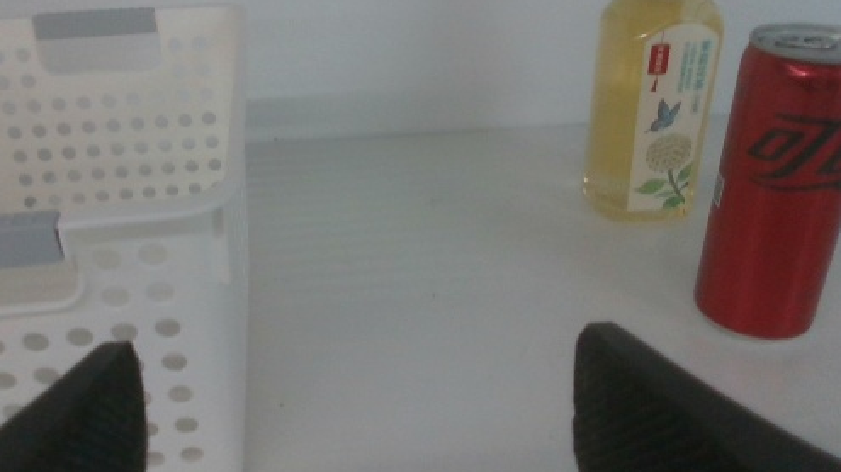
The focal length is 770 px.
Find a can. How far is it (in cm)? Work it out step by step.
Location: (785, 177)
Edges: (757, 336), (822, 25)
Apparent span = √((822 - 757)² + (336 - 25)²) = 318 px
Actual span ≈ 14.8 cm
Distance from the camera = focal length × actual span / apparent span = 770 × 14.8 / 318 = 35.8 cm
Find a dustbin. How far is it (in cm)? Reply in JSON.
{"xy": [136, 175], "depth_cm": 49.2}
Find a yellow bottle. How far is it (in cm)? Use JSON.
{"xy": [663, 72], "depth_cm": 44.0}
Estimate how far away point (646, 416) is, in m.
0.094
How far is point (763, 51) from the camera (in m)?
0.329
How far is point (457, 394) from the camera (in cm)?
36.0
